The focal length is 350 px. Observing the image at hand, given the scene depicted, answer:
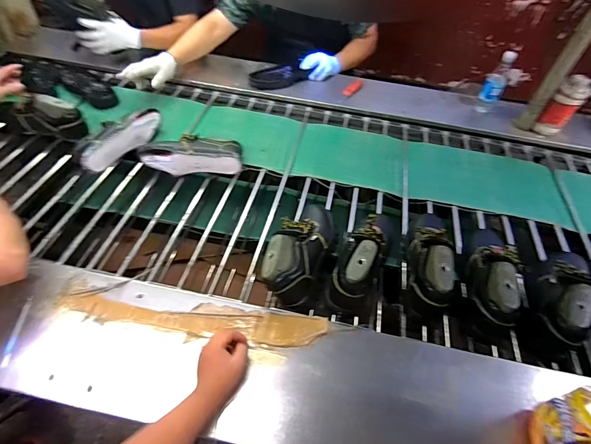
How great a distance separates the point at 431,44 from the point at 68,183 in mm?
2320

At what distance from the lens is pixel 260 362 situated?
0.630 m

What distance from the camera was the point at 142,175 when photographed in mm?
979

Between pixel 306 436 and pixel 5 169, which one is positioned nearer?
pixel 306 436

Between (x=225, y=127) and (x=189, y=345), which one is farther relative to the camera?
(x=225, y=127)

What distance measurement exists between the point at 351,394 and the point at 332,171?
62.5 centimetres

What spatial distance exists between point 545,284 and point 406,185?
421 millimetres

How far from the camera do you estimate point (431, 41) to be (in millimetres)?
2289

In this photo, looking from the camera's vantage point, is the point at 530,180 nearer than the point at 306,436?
No

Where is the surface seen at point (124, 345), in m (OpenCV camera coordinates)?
(-0.307, 0.222, 0.620)

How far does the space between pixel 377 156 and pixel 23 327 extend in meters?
0.969

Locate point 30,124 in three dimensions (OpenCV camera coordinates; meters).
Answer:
(-0.770, -0.285, 1.004)

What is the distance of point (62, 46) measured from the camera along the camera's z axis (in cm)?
128.0

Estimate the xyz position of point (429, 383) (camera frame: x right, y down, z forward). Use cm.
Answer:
(24.1, 29.2, 62.2)

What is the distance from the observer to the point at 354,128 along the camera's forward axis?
122.1cm

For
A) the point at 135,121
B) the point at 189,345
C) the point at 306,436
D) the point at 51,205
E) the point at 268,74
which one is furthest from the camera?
the point at 268,74

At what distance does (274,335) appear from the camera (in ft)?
2.154

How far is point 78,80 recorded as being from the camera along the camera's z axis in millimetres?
1205

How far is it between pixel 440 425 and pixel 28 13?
1905 millimetres

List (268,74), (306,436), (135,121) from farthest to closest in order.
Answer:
(268,74), (135,121), (306,436)

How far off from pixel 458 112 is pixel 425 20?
1304 millimetres

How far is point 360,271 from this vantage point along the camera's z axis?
0.668 meters

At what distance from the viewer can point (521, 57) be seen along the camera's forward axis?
227.4cm
